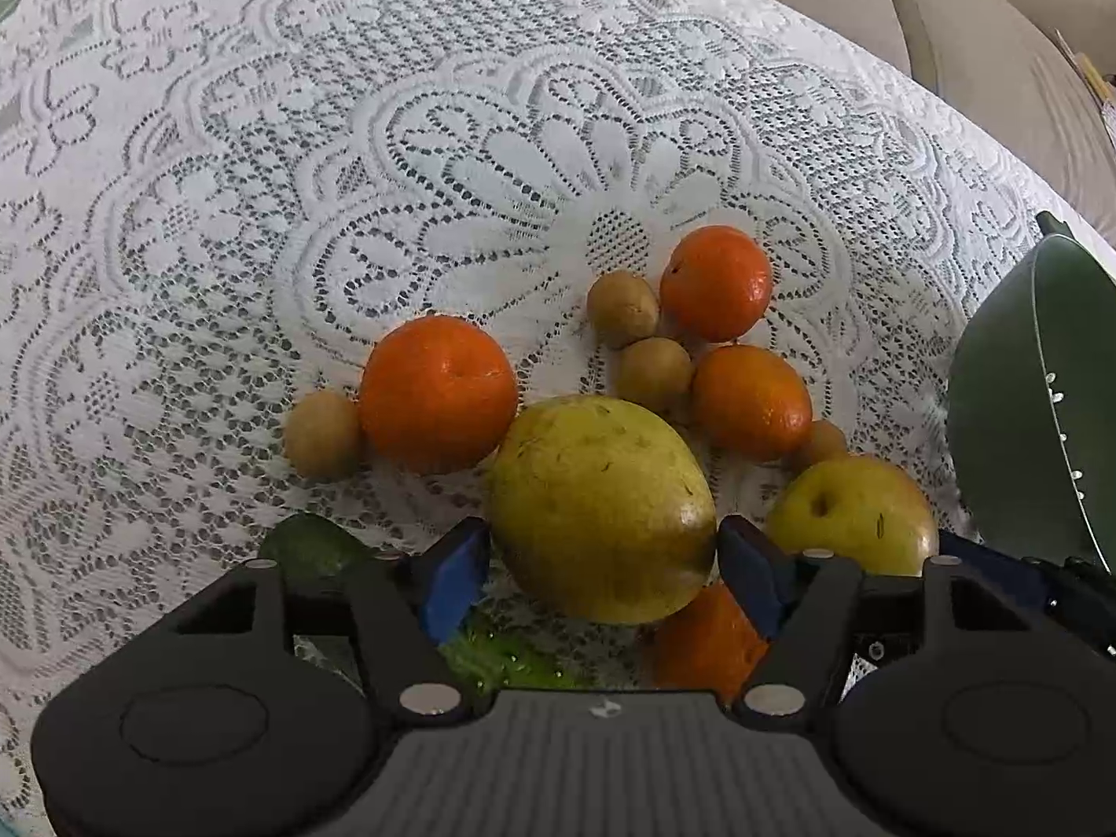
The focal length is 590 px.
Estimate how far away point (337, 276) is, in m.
0.192
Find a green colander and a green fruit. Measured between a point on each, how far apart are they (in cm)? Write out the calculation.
Green colander: at (1053, 327), depth ≈ 28.7 cm
Green fruit: at (599, 501), depth ≈ 12.9 cm
Offset across the image ≈ 29.0 cm
Depth offset = 28.7 − 12.9 = 15.8 cm
Straight-line distance = √(offset across the image² + depth offset²) = √(29.0² + 15.8²) = 33.0 cm
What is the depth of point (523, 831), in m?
0.042
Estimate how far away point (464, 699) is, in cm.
6.2
